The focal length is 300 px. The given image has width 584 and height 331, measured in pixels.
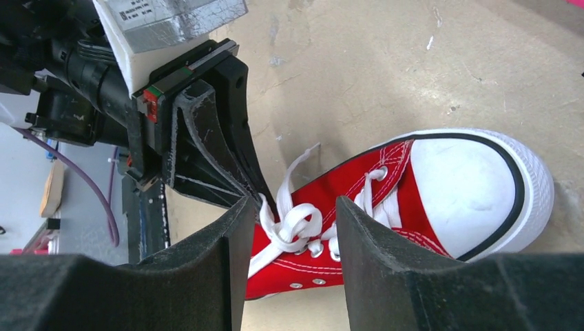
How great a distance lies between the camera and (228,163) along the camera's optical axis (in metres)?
0.193

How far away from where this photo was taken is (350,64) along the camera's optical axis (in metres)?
0.252

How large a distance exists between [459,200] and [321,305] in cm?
14.2

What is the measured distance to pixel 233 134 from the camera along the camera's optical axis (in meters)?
0.195

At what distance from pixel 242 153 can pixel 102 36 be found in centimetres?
10.9

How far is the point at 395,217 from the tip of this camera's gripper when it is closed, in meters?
0.059

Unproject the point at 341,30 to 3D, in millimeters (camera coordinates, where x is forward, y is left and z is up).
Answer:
(265, -39, 124)

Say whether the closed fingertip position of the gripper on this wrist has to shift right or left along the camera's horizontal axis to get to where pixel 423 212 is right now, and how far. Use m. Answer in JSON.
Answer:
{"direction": "right", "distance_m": 0.066}

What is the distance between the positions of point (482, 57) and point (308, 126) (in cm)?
14.0

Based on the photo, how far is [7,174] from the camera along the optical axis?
2.068m

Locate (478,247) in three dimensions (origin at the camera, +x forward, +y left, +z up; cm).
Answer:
(13.8, -8.4, -3.6)

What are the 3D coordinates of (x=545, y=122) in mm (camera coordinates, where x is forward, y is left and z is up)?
(161, -135, 26)

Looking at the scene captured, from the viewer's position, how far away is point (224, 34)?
1.296 feet

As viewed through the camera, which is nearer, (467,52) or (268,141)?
(467,52)

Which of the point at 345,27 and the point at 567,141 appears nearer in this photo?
the point at 567,141

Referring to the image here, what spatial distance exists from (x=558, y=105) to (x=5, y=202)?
2.835 meters

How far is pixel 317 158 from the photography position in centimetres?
25.9

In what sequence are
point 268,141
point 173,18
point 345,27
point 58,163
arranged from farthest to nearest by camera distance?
point 58,163
point 268,141
point 345,27
point 173,18

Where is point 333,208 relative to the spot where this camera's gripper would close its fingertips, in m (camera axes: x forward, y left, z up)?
(0.056, -0.026, -0.011)

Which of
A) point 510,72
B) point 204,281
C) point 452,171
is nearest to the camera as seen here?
point 204,281

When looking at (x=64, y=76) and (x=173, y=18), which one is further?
(x=64, y=76)

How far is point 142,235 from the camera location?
1.453 ft

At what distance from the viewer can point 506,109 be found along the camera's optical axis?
173 millimetres

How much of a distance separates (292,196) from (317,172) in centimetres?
3.8

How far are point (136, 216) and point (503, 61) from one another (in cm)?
49.1

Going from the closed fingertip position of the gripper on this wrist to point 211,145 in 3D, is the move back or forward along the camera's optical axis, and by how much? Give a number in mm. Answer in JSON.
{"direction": "forward", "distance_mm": 29}

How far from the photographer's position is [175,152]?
18.4 cm
